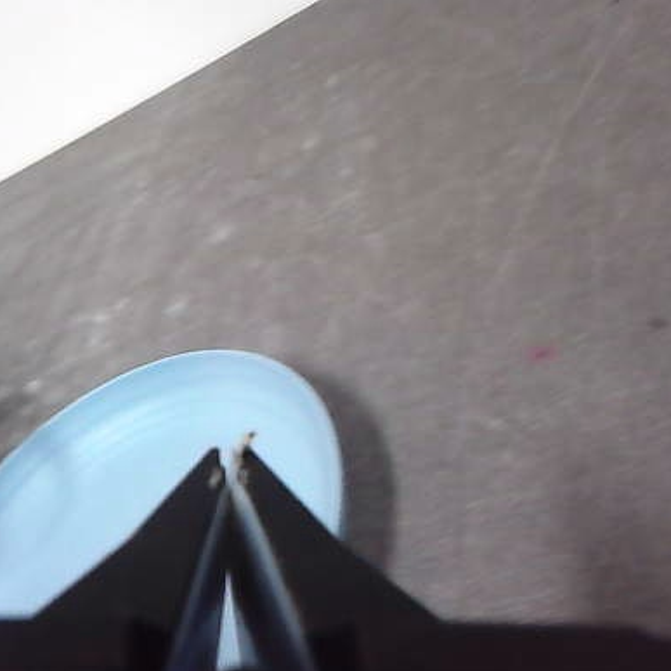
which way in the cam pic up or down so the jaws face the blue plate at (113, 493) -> down
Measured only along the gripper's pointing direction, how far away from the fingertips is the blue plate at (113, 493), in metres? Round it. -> 0.18 m
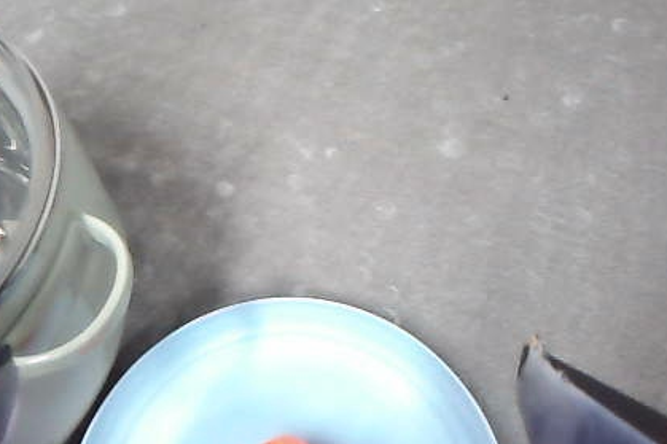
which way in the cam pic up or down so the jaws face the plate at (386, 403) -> down
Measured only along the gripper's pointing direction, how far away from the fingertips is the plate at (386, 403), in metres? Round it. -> 0.19 m
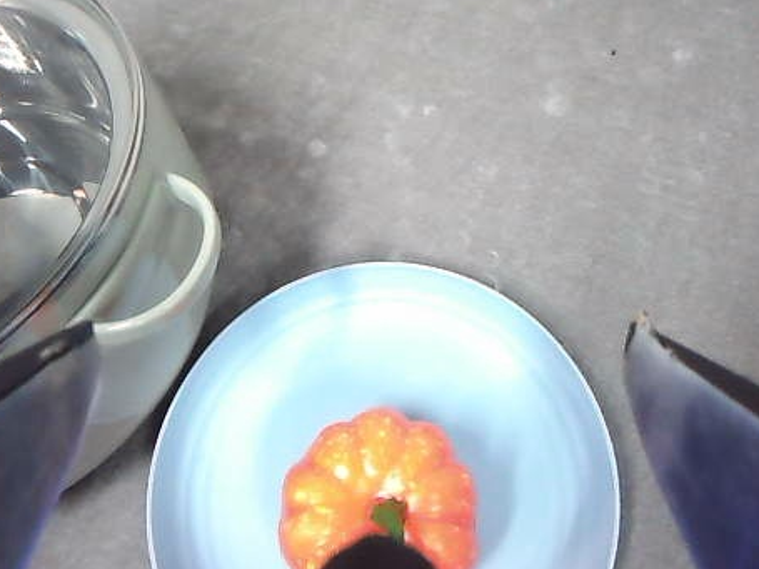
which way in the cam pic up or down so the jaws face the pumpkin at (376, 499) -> down
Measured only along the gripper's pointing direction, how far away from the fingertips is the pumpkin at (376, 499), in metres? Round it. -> 0.11 m
